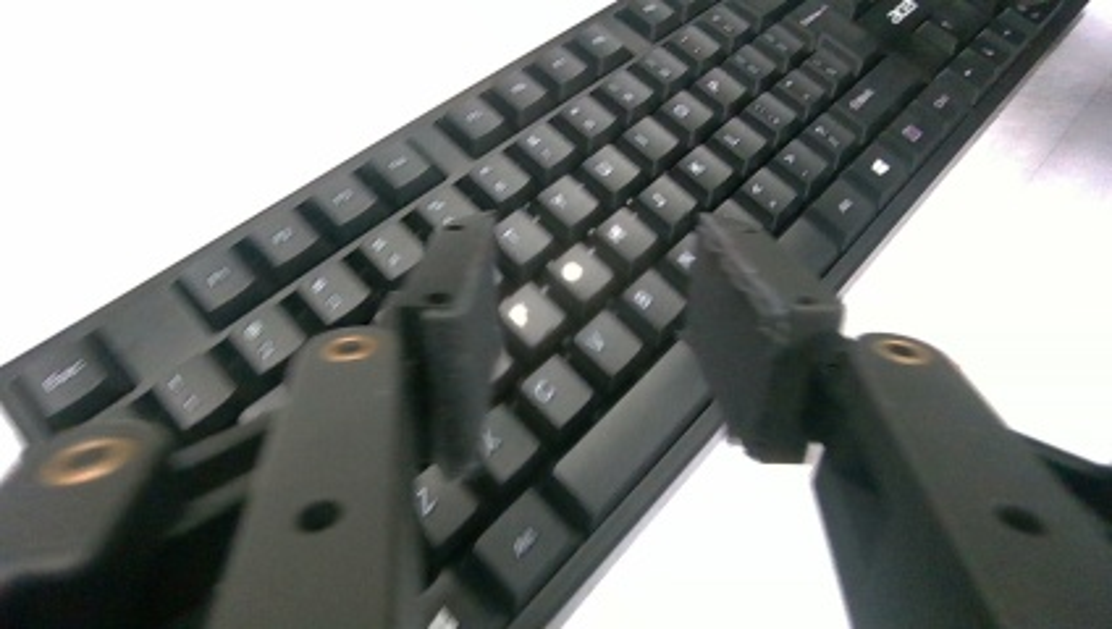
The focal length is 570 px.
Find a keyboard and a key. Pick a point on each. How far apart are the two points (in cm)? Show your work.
Keyboard: at (746, 108), depth ≈ 19.1 cm
Key: at (72, 383), depth ≈ 12.7 cm
Gap in the image plane ≈ 19.2 cm
Depth gap = 19.1 − 12.7 = 6.4 cm
Total distance = √(gap in the image plane² + depth gap²) = √(19.2² + 6.4²) = 20.2 cm
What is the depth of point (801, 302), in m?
0.08
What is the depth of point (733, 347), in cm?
9.6
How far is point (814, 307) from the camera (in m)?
0.08
